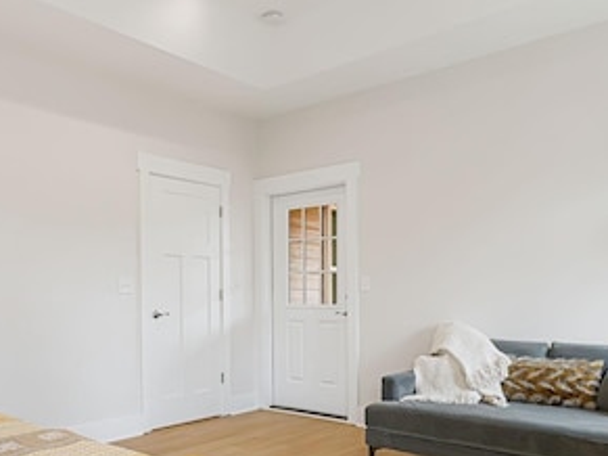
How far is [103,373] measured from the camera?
3990 millimetres

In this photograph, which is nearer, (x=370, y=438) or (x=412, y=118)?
(x=370, y=438)

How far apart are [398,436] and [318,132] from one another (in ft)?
9.08

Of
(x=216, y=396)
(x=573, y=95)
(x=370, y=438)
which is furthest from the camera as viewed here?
(x=216, y=396)

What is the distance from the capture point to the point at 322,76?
4560mm

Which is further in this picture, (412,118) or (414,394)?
(412,118)

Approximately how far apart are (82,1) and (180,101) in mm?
1489

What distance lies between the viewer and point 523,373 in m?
3.49

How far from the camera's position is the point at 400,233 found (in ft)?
15.2

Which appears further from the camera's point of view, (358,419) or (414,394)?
(358,419)

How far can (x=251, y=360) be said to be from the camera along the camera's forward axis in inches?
210

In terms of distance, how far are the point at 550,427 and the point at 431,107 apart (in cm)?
253

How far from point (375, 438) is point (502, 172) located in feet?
6.63

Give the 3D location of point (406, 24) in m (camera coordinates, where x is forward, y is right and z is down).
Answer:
(4.10, 0.61, -1.26)

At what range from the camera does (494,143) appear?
4.31 meters

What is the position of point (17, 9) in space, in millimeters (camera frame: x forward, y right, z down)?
(3277, -1623, -1213)

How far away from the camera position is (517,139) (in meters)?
4.23

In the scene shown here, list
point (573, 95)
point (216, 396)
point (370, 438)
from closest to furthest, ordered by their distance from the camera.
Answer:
point (370, 438) < point (573, 95) < point (216, 396)

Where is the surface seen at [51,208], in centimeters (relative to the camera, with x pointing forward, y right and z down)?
(380, -173, -13)

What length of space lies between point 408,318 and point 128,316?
213cm

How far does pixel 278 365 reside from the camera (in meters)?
5.32

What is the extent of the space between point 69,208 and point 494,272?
2.95 metres

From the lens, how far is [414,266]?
4.54 m
